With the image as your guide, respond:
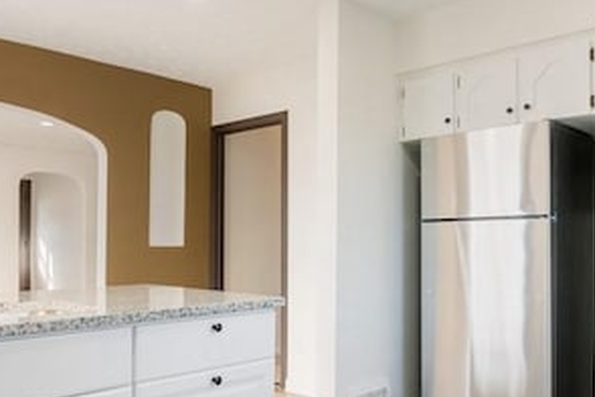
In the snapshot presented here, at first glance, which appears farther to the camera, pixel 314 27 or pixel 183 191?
pixel 183 191

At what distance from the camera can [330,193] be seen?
132 inches

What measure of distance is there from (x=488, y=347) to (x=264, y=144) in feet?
9.47

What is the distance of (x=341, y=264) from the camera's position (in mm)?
3307

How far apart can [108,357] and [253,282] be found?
353 centimetres

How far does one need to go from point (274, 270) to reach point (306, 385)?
3.74ft

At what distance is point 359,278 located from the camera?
3.42 metres

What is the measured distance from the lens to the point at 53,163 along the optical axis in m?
6.99

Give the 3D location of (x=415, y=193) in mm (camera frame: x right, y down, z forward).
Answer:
(757, -21, 3925)

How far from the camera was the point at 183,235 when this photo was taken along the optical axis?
4898 millimetres

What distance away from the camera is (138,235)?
4.58 metres

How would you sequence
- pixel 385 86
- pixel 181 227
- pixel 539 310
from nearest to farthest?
pixel 539 310
pixel 385 86
pixel 181 227

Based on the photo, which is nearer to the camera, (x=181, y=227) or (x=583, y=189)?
(x=583, y=189)

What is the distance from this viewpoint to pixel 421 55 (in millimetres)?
3714

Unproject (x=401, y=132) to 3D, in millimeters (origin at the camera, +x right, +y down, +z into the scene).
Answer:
(634, -395, 3766)

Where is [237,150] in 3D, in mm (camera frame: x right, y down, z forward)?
(-542, -408, 5300)

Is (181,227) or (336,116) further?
(181,227)

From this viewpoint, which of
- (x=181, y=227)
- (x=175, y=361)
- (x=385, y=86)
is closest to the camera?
(x=175, y=361)

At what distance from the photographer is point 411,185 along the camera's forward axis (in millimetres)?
3884

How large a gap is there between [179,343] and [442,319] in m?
2.00

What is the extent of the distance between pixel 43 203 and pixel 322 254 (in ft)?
18.1

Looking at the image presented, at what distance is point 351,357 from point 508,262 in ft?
3.27

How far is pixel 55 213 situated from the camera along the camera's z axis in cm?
753
